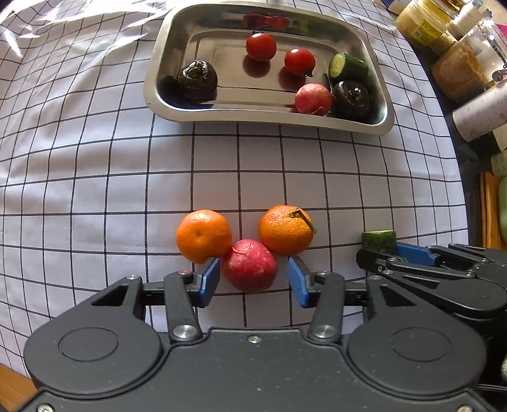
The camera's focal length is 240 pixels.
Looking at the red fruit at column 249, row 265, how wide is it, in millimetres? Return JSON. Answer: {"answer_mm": 40}
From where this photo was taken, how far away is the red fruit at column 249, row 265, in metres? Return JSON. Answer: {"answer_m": 0.164}
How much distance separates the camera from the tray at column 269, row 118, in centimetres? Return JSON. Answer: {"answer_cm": 18.5}
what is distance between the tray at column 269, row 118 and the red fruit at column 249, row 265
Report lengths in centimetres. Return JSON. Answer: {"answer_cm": 11.8}
